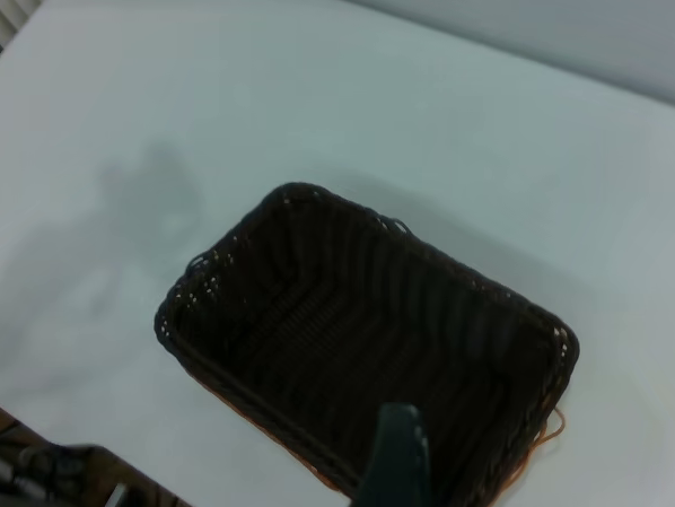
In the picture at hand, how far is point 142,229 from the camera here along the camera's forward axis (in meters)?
0.781

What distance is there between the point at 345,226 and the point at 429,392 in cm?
17.1

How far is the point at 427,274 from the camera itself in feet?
1.969

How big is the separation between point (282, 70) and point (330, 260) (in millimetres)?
273

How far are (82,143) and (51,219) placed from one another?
4.02 inches

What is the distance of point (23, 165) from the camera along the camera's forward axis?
857 millimetres

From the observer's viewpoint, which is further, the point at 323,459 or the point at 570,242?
the point at 570,242

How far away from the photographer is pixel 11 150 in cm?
87.1

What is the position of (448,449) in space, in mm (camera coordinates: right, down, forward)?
(98, 174, 607)

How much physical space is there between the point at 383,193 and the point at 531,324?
0.812ft

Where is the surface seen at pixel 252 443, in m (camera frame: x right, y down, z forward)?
(-0.082, 0.183, 0.660)

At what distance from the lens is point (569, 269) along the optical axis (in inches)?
26.00

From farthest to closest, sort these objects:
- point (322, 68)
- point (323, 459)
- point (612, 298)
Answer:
point (322, 68) > point (612, 298) > point (323, 459)

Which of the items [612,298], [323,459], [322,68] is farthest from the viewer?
[322,68]

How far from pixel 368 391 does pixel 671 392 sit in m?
0.263

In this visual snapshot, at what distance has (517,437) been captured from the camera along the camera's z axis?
1.629 ft

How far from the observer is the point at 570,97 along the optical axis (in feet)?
2.408

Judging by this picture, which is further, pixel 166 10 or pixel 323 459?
pixel 166 10

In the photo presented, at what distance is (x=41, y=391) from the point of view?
2.409 ft

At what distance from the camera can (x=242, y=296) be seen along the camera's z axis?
0.661 m

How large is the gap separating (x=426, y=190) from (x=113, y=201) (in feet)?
1.194

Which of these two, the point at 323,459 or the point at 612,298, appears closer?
the point at 323,459

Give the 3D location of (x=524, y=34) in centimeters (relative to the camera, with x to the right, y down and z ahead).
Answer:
(20.5, -24.1, 76.5)
